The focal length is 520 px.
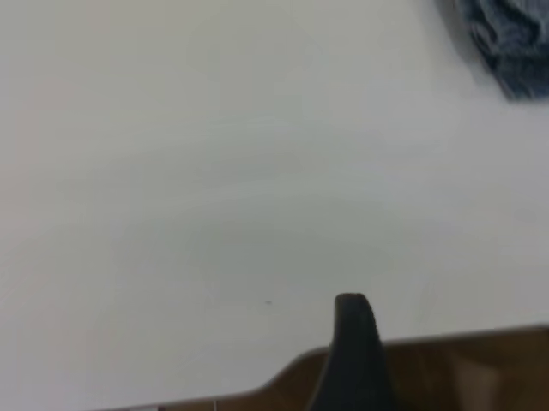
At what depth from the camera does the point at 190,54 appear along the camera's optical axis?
498mm

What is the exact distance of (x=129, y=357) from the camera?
0.361 m

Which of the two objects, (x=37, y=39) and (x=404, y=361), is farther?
(x=37, y=39)

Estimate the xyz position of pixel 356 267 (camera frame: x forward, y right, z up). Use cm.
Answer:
(39.4, 5.7, -4.3)

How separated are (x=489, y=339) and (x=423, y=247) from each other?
0.259ft

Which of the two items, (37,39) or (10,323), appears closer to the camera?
(10,323)

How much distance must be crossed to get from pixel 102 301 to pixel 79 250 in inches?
1.87

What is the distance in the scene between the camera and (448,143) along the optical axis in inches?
17.65

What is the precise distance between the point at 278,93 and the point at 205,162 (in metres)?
0.096

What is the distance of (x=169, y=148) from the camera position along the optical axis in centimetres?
44.7

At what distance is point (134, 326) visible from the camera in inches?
14.65

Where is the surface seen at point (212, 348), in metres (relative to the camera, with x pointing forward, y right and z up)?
(0.364, -0.047, -0.095)

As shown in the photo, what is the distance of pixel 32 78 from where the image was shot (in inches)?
19.03

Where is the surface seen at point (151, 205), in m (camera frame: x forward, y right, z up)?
(0.420, -0.103, 0.005)

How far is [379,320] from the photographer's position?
0.373m

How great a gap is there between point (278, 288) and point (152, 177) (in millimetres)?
142

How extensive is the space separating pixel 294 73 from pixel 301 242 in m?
0.173

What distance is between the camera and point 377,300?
381mm

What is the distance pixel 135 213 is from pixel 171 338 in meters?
0.107

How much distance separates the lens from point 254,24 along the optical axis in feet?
1.695
